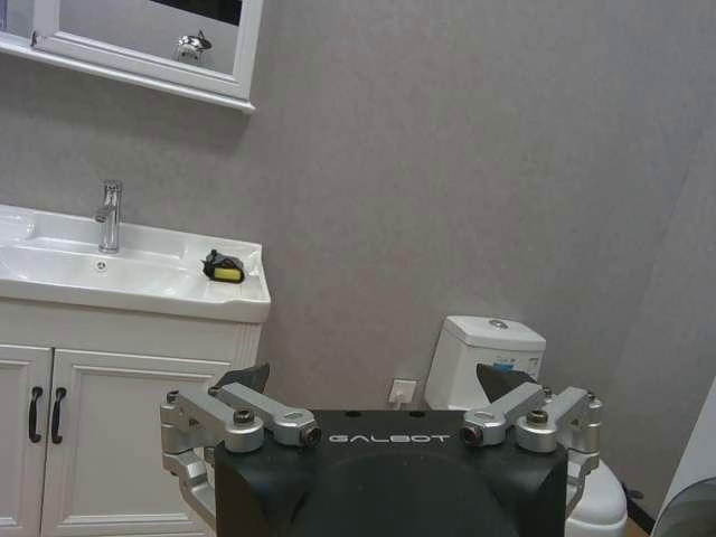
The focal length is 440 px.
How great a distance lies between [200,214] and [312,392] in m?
0.699

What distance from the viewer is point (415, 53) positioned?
4.244 ft

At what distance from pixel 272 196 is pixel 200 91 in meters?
0.344

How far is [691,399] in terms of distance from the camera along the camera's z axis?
62.50 inches

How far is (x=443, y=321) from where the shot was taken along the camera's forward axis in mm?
1557

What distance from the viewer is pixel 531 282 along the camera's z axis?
1.608 m

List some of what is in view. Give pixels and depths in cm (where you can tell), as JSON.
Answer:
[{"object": "toilet", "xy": [487, 352]}, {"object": "white washbasin", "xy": [135, 293], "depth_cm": 81.0}]

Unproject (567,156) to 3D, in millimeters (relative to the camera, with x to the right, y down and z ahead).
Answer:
(757, -402, 1511)

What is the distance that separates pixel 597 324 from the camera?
174.5 centimetres

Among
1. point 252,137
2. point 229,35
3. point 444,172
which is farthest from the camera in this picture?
point 444,172

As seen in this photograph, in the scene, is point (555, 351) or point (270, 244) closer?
point (270, 244)

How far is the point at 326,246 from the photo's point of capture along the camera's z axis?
1.382 meters

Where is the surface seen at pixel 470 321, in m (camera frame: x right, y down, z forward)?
(0.415, 0.175, 1.512)

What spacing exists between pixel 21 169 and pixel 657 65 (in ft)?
6.603

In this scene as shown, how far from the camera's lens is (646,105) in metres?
1.537

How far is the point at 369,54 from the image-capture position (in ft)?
4.139

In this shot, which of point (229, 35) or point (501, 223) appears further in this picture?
point (501, 223)

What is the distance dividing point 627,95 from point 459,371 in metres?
1.128
